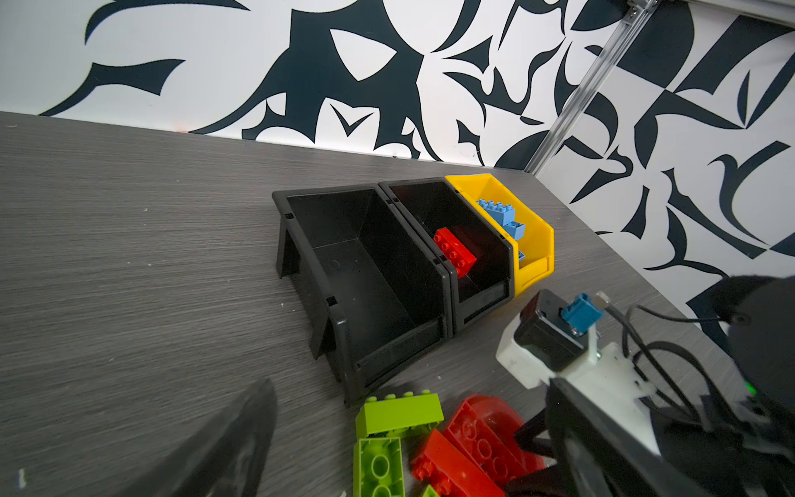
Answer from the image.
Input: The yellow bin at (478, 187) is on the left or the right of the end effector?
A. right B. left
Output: A
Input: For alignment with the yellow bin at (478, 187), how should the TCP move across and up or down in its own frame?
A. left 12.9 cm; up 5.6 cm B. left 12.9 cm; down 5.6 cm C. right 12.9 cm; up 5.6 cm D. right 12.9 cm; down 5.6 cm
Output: D
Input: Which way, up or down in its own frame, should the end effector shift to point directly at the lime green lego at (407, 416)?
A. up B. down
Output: B
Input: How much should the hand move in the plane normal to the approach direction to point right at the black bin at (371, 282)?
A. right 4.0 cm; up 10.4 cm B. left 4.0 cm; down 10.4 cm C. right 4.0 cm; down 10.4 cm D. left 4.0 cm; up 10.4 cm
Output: B
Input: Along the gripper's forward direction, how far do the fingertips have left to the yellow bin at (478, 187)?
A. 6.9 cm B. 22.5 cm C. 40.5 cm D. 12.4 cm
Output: C
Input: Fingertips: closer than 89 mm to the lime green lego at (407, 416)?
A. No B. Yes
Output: A
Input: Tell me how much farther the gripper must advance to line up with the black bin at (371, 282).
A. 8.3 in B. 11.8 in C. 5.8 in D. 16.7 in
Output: A
